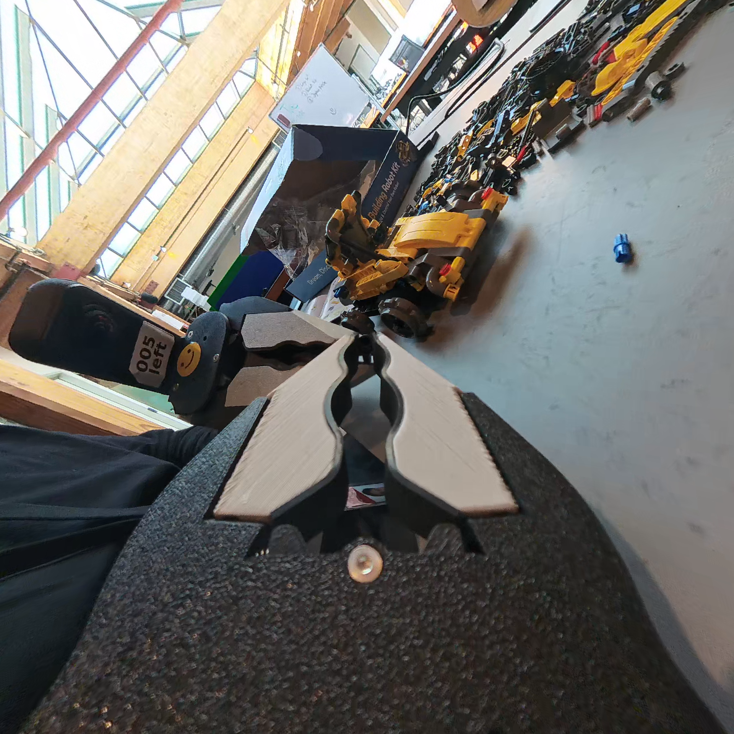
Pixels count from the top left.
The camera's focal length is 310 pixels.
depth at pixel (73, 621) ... 18 centimeters
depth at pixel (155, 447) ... 38 centimeters
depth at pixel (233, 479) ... 7 centimeters
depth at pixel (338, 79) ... 286 centimeters
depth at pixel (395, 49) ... 384 centimeters
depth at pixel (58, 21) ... 411 centimeters
